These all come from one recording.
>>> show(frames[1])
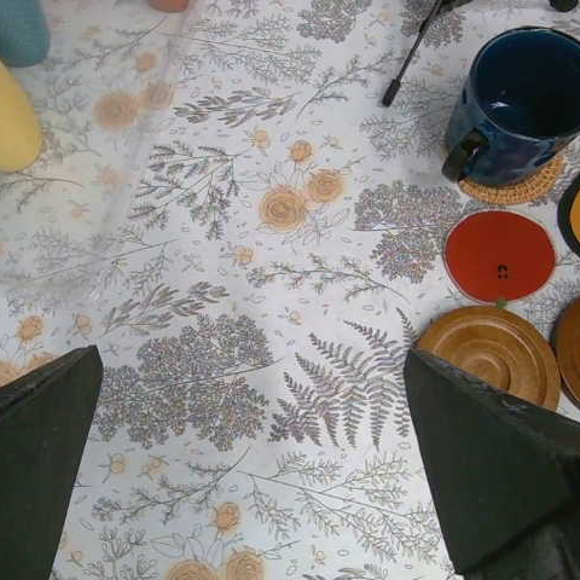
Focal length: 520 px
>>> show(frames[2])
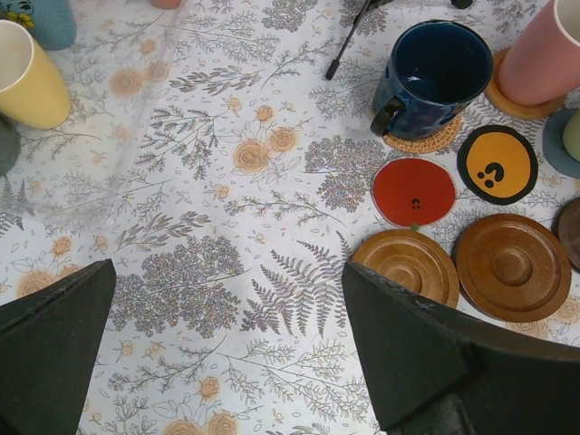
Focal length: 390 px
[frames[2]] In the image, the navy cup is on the right.
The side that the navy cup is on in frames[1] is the right.
